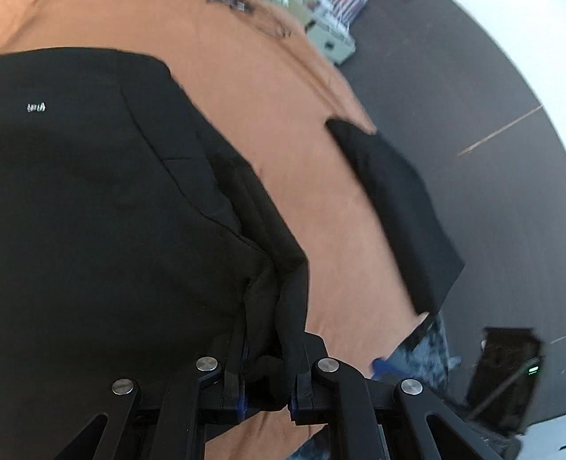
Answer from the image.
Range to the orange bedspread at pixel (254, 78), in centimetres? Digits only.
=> 38.9
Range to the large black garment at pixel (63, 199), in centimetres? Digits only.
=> 13.3
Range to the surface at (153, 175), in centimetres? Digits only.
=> 16.2
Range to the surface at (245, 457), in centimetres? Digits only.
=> 16.1
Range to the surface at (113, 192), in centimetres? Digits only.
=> 15.1
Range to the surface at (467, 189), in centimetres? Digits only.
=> 113.8
